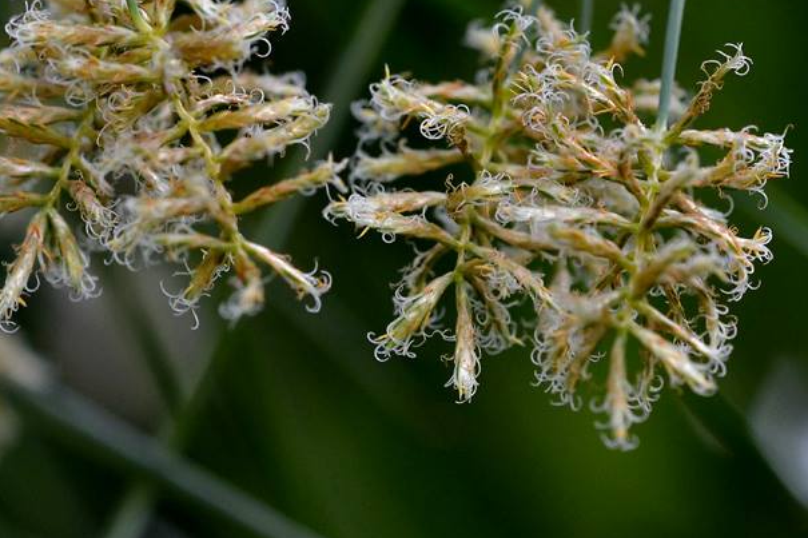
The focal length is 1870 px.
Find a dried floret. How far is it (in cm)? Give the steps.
Location: (565, 212)
Edge pixels: (373, 92), (733, 325)
Size in the image = √((733 - 373)² + (325 - 92)²) = 429 px
Real size ≈ 2.7 cm
Depth = focal length · real size / size in the image = 1870 · 2.7 / 429 = 11.8 cm
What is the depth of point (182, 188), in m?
0.112
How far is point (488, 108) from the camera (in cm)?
12.4
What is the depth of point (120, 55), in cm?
11.5
